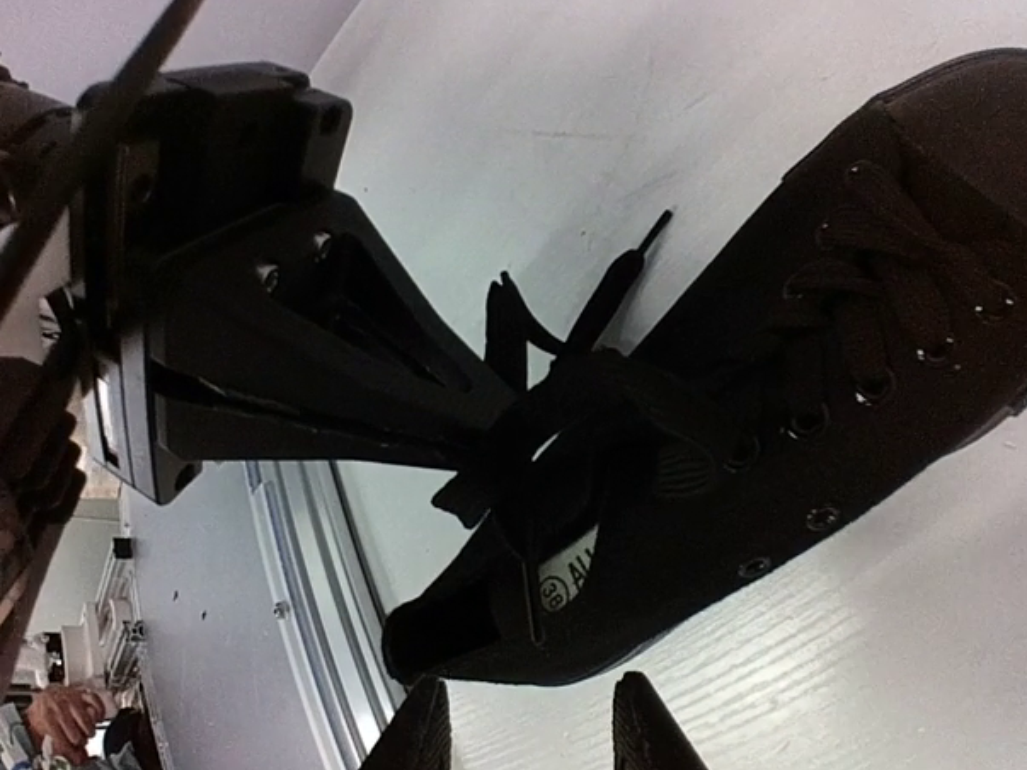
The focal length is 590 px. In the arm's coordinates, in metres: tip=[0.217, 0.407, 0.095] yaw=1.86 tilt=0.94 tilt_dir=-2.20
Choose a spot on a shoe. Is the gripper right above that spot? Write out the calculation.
Shoe: at (898, 300)
Where the gripper would land: (735, 620)
Gap right in the image ~ 0.061 m
Gap up in the image ~ 0.072 m
Image right, in the arm's axes = (cos(yaw), sin(yaw)) = (cos(1.86), sin(1.86)) = (-0.285, 0.958)
Image up, in the arm's axes = (-sin(yaw), cos(yaw)) = (-0.958, -0.285)
Move = gap right * image right + gap up * image up = 0.061 * (-0.285, 0.958) + 0.072 * (-0.958, -0.285) = (-0.086, 0.038) m
Target = tip + move = (0.217, 0.407) + (-0.086, 0.038) = (0.131, 0.445) m
Distance to move = sqrt((-0.086)**2 + 0.038**2) = 0.094 m
Lined up (within 0.02 m)? 0.094 >= 0.02, so no
